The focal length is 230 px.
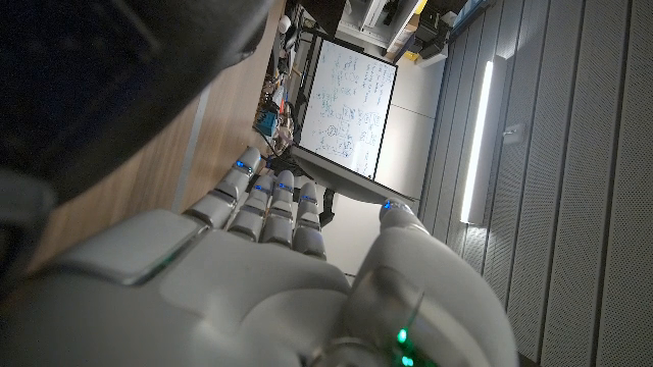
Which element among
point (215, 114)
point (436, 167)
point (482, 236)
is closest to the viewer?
point (215, 114)

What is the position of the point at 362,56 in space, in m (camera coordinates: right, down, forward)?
(0.395, -1.193, 2.201)

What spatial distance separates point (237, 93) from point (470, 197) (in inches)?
71.76

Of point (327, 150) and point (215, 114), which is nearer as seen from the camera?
point (215, 114)

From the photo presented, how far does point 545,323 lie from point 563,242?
0.406 meters

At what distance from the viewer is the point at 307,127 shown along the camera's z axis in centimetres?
208.4

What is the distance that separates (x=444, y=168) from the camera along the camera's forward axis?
2.228 metres

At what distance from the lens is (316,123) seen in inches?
82.63

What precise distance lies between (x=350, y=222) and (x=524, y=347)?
4.835 feet

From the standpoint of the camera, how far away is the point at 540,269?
125.9 cm

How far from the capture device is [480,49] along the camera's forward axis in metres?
2.133

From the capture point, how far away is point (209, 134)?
29.3cm

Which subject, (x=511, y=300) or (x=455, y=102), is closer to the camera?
(x=511, y=300)

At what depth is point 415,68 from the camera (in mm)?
2584

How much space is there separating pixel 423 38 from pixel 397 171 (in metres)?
1.233

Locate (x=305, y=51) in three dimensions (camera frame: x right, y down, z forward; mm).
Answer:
(-158, -1218, 2164)

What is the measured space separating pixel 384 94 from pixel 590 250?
173.7 centimetres

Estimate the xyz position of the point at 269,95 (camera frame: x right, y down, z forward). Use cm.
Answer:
(-16.8, -27.9, 72.8)

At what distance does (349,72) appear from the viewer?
217.2 centimetres

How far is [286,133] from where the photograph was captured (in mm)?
1456

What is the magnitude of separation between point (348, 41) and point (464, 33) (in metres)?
1.268

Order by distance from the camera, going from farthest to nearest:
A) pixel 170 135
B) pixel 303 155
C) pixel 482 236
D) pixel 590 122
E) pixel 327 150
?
pixel 327 150 → pixel 482 236 → pixel 590 122 → pixel 303 155 → pixel 170 135

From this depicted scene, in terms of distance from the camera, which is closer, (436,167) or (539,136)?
(539,136)
